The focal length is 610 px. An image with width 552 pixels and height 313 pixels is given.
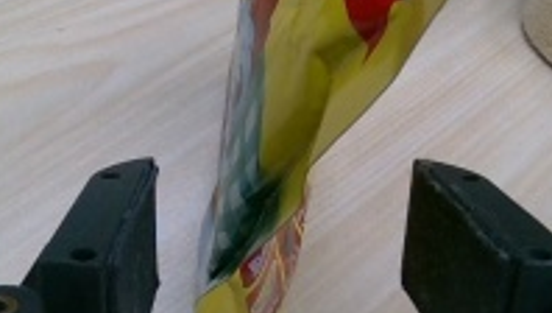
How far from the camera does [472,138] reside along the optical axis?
0.238 m

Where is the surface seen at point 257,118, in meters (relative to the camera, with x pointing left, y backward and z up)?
(0.003, -0.095, 0.006)

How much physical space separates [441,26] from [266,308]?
185mm

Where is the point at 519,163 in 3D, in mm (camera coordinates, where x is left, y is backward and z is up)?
(-91, -233, -3)

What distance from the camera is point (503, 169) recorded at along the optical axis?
230 mm

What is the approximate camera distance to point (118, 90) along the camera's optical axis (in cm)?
22.2

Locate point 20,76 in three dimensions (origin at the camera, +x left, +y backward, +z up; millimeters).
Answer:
(93, -219, 29)

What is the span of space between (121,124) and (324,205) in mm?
76

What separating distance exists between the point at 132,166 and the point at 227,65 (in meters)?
0.141

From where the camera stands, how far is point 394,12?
0.068 m

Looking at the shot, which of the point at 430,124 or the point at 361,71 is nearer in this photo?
the point at 361,71

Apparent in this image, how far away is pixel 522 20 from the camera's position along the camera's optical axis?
0.958 ft

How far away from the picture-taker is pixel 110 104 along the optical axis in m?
0.217

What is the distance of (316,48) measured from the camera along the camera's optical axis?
3.16 inches

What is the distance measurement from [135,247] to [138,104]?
0.138 metres

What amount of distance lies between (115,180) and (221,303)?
40 mm

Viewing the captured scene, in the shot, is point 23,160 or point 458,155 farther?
point 458,155

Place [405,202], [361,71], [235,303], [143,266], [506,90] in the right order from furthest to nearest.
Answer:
[506,90] → [405,202] → [235,303] → [143,266] → [361,71]

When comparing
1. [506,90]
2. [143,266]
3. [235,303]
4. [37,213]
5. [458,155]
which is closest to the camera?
[143,266]

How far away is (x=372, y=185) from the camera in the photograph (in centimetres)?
21.3

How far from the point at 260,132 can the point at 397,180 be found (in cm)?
13.1

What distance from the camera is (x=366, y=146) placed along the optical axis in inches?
8.87

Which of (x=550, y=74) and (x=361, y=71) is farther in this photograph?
(x=550, y=74)
